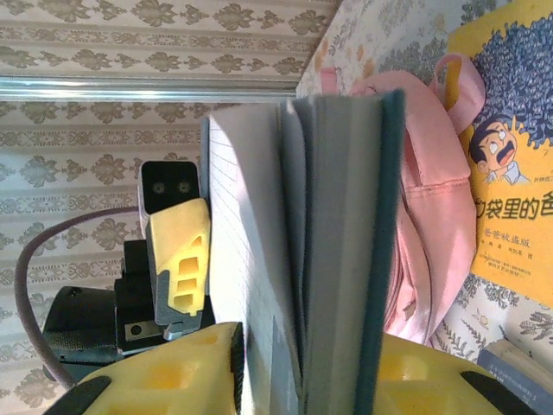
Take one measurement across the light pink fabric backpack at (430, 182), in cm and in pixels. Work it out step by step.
True size ≈ 21.3 cm
Edges: (415, 77), (449, 308)
Size in pixels = sqrt((449 - 415)^2 + (308 - 77)^2) = 233 px
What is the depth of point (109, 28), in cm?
58.9
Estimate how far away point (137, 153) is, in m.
0.748
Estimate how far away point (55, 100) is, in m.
0.724
